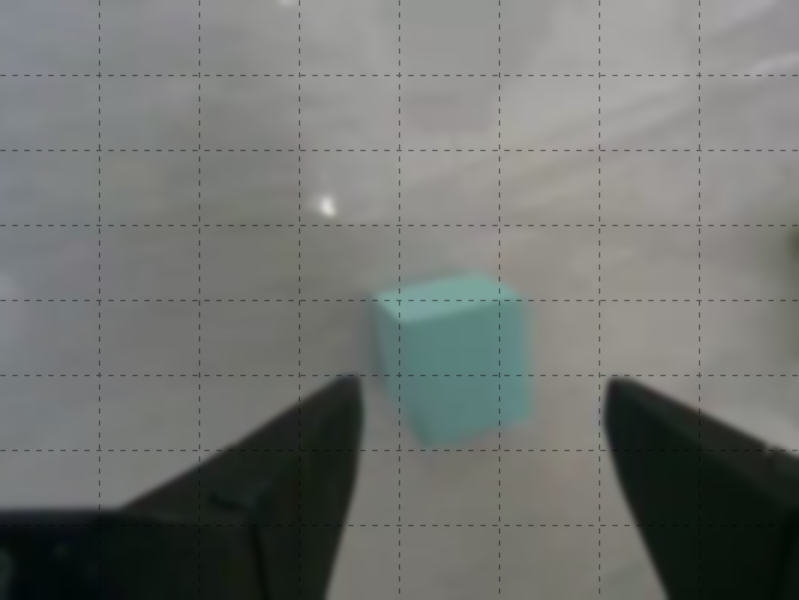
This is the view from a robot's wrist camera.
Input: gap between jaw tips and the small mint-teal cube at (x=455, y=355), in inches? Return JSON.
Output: {"value_in": 0.5}
